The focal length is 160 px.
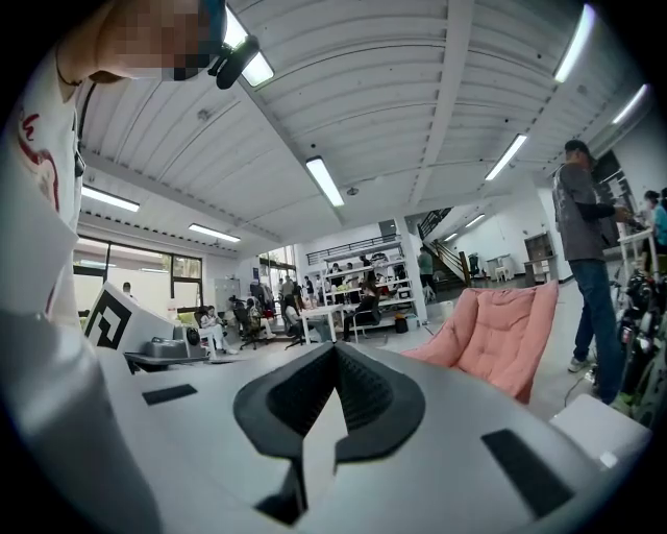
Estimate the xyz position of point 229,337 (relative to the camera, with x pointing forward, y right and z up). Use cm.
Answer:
(328.0, -265.0, -177.9)

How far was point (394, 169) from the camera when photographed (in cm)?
243.8

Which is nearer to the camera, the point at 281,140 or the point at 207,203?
the point at 281,140

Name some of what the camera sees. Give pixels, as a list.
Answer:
- sofa [511,329]

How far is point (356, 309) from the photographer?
258.0cm

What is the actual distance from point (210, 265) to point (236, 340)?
2311 millimetres

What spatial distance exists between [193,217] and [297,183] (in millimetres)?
2303

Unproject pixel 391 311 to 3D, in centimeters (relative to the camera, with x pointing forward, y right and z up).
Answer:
(369.1, 136.5, -112.2)

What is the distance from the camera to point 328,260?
3.806 meters

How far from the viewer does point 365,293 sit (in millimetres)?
2648

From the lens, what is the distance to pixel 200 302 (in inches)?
146.23

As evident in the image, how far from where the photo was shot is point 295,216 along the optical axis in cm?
353.0

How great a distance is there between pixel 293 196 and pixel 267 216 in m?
0.898

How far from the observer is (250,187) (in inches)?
88.83

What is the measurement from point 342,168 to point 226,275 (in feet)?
14.674

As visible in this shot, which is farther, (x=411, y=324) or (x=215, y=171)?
(x=411, y=324)

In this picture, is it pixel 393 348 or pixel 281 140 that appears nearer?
pixel 281 140

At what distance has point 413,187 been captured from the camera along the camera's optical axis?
9.901ft
